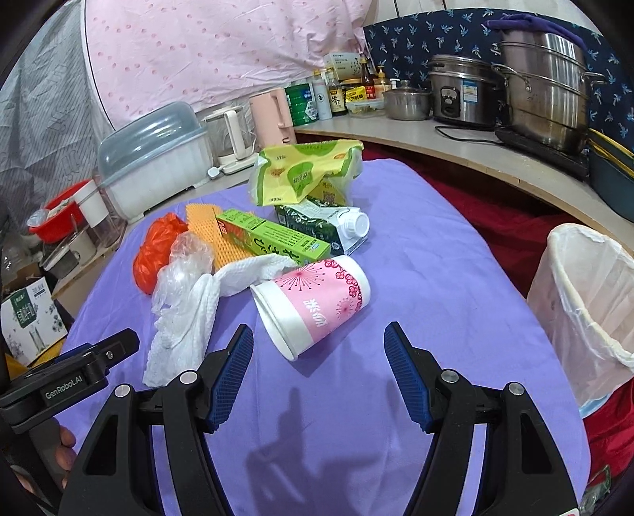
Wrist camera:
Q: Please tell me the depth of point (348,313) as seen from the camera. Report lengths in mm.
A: 189 mm
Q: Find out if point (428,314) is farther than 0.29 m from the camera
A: Nope
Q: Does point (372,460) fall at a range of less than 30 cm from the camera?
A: Yep
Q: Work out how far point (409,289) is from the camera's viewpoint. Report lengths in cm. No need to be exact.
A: 23 cm
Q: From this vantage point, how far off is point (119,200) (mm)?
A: 548 mm
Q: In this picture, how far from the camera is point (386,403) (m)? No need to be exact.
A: 0.15 m
